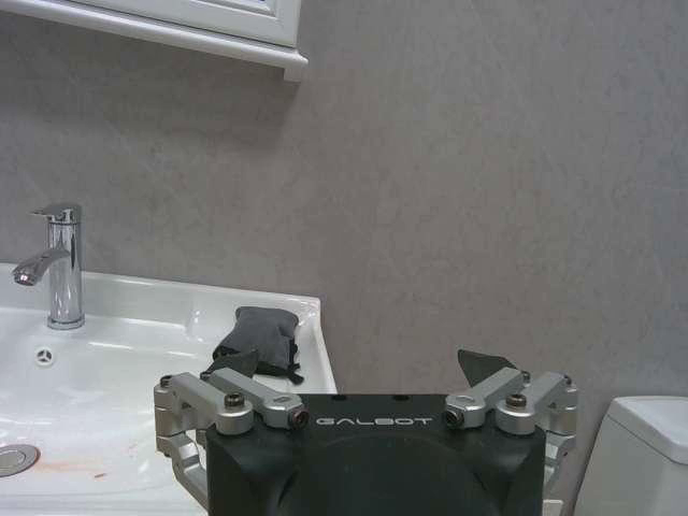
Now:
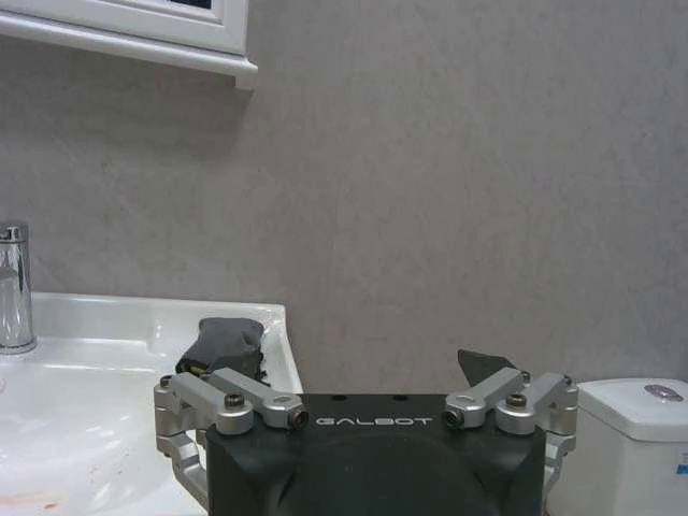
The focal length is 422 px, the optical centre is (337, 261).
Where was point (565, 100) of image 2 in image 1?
[626, 101]
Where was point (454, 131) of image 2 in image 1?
[503, 130]
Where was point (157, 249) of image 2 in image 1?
[200, 237]
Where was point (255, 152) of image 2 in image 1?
[299, 144]
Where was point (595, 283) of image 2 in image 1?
[642, 295]
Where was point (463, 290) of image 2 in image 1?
[502, 294]
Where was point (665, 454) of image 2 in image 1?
out of view
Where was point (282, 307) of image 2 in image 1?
[317, 301]
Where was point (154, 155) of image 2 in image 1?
[201, 144]
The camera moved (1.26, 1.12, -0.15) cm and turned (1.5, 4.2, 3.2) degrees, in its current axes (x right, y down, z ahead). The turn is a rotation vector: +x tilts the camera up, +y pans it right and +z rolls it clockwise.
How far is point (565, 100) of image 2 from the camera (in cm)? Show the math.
In image 1: (626, 101)
Lens distortion: small
Corrected for the turn = (626, 101) rotated by (-1.5, -4.2, -3.2) degrees = (572, 106)
Shift in x = 572 − 565 = 7 px, too small to triangulate
Estimated depth ≈ 82.1 cm
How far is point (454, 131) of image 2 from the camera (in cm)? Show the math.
In image 1: (503, 130)
Lens distortion: small
Corrected for the turn = (503, 130) rotated by (-1.5, -4.2, -3.2) degrees = (460, 137)
Shift in x = 460 − 454 = 6 px, too small to triangulate
Estimated depth ≈ 78.2 cm
